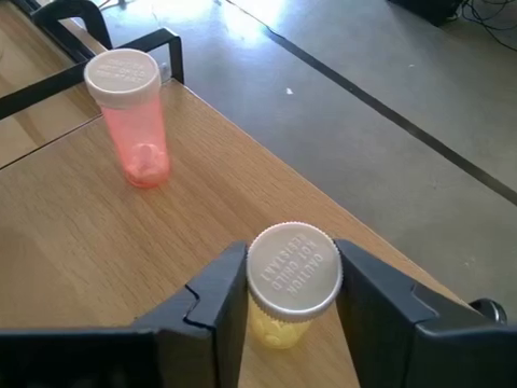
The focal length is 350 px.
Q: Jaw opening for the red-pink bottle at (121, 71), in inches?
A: Looks like 1.0 inches.
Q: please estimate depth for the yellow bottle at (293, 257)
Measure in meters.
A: It's 0.095 meters away.
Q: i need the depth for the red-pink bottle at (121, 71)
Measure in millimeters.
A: The camera is 128 millimeters from the red-pink bottle at (121, 71).
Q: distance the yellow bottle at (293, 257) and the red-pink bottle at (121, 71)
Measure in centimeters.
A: About 9.3 centimeters.
